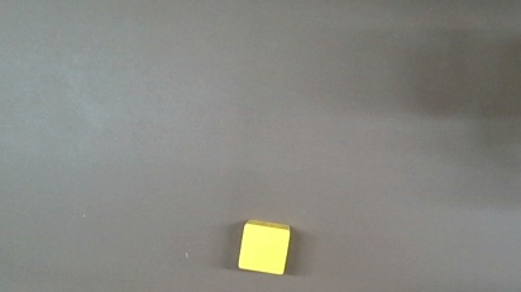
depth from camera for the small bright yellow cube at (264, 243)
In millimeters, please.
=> 528 millimeters.
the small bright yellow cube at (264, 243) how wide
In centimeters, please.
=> 4.9 centimeters.
